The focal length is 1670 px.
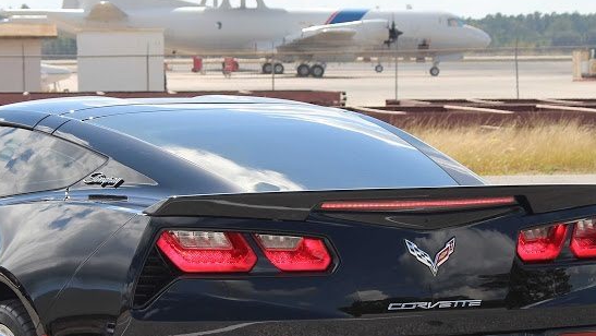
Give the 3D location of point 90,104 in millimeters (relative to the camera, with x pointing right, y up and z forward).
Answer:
(-802, 247, 6434)

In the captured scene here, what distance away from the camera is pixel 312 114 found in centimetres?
654

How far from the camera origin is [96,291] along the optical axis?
16.1 ft

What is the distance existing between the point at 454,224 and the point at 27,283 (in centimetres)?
134

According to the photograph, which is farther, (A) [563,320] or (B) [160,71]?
(B) [160,71]

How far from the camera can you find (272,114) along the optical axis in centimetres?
636

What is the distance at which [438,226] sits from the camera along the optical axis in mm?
5073

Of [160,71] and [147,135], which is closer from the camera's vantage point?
[147,135]

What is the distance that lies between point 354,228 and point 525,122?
23.5 metres

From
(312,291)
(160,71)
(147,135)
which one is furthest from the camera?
(160,71)

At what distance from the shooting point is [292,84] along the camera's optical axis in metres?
66.6

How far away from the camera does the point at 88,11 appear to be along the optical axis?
79.3 metres

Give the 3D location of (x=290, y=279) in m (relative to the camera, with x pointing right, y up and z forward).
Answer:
(-0.02, -0.33, 4.86)

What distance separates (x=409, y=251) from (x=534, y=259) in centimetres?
46

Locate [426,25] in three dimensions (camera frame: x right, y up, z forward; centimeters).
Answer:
(590, 653, 7707)

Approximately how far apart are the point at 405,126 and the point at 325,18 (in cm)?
5178

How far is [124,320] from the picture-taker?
4.80 metres

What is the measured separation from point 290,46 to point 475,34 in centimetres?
917

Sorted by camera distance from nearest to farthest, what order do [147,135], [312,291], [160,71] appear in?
[312,291]
[147,135]
[160,71]

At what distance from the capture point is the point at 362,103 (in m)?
51.6

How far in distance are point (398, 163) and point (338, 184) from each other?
0.41 metres

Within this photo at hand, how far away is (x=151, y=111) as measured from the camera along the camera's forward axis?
245 inches

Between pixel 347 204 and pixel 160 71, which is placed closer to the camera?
pixel 347 204
